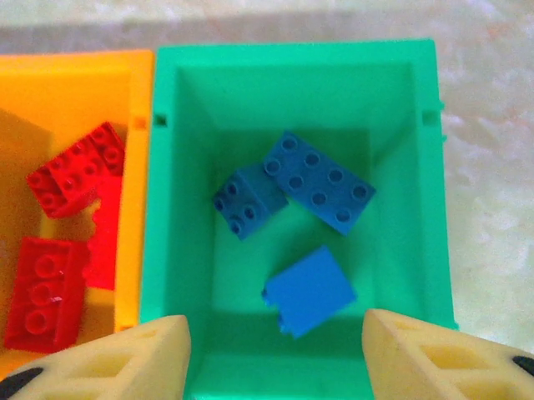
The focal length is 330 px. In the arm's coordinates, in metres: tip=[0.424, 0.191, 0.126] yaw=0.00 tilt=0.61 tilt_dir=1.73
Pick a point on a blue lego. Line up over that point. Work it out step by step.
Blue lego: pixel (310, 290)
Going straight down, the gripper lands at: (290, 295)
Offset right in the image ≈ 0.011 m
Offset up in the image ≈ 0.002 m
Image right, in the arm's axes = (cos(yaw), sin(yaw)) = (cos(0.00), sin(0.00)) = (1.000, 0.000)
Image up, in the arm's axes = (-sin(yaw), cos(yaw)) = (0.000, 1.000)
Move = offset right × image right + offset up × image up = 0.011 × (1.000, 0.000) + 0.002 × (0.000, 1.000) = (0.011, 0.002) m
Goal = tip + move = (0.424, 0.191) + (0.011, 0.002) = (0.435, 0.193) m
Length of the move = √(0.011² + 0.002²) = 0.011 m
Lined up before the move (within 0.02 m)? 0.011 < 0.02, so yes
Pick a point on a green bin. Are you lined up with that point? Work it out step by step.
Green bin: pixel (292, 67)
Going straight down, the gripper lands at: (290, 295)
Offset right in the image ≈ 0.007 m
Offset up in the image ≈ 0.100 m
Image right, in the arm's axes = (cos(yaw), sin(yaw)) = (cos(0.00), sin(0.00)) = (1.000, 0.000)
Image up, in the arm's axes = (-sin(yaw), cos(yaw)) = (0.000, 1.000)
Move = offset right × image right + offset up × image up = 0.007 × (1.000, 0.000) + 0.100 × (0.000, 1.000) = (0.007, 0.100) m
Goal = tip + move = (0.424, 0.191) + (0.007, 0.100) = (0.431, 0.291) m
Length of the move = √(0.007² + 0.100²) = 0.100 m
Lined up (within 0.02 m)? 0.100 ≥ 0.02, so no
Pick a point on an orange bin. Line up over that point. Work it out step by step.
Orange bin: pixel (75, 83)
Going straight down, the gripper lands at: (290, 295)
Offset right in the image ≈ -0.099 m
Offset up in the image ≈ 0.105 m
Image right, in the arm's axes = (cos(yaw), sin(yaw)) = (cos(0.00), sin(0.00)) = (1.000, 0.000)
Image up, in the arm's axes = (-sin(yaw), cos(yaw)) = (0.000, 1.000)
Move = offset right × image right + offset up × image up = -0.099 × (1.000, 0.000) + 0.105 × (0.000, 1.000) = (-0.099, 0.105) m
Goal = tip + move = (0.424, 0.191) + (-0.099, 0.105) = (0.325, 0.296) m
Length of the move = √((-0.099)² + 0.105²) = 0.144 m
Lined up before the move (within 0.02 m)? 0.144 ≥ 0.02, so no
